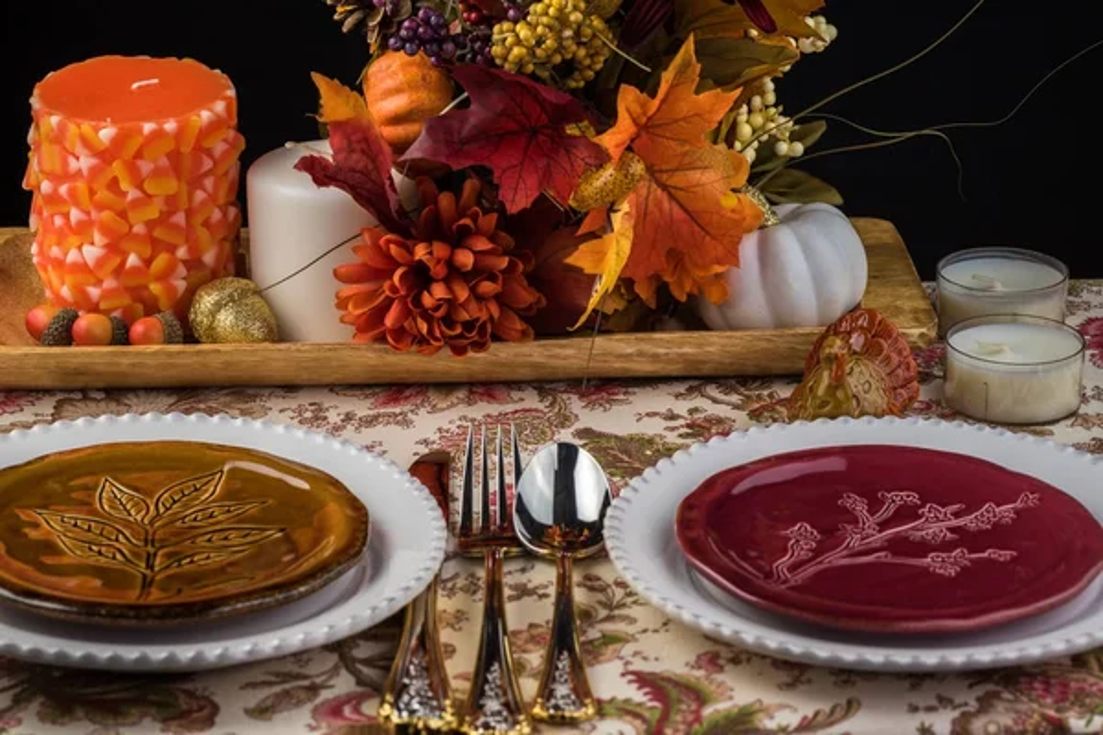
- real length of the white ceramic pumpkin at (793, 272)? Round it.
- 0.1 meters
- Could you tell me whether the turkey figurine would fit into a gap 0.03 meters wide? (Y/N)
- N
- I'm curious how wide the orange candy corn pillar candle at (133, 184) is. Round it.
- 0.1 meters
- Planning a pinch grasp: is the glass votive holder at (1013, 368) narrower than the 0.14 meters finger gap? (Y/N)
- Y
